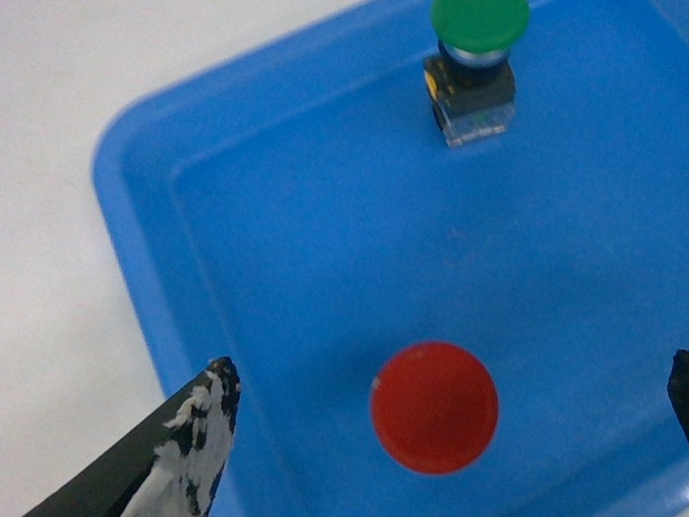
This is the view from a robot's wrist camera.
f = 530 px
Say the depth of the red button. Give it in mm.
159 mm.
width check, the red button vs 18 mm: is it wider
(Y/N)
Y
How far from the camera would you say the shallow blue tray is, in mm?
Maybe 260 mm.
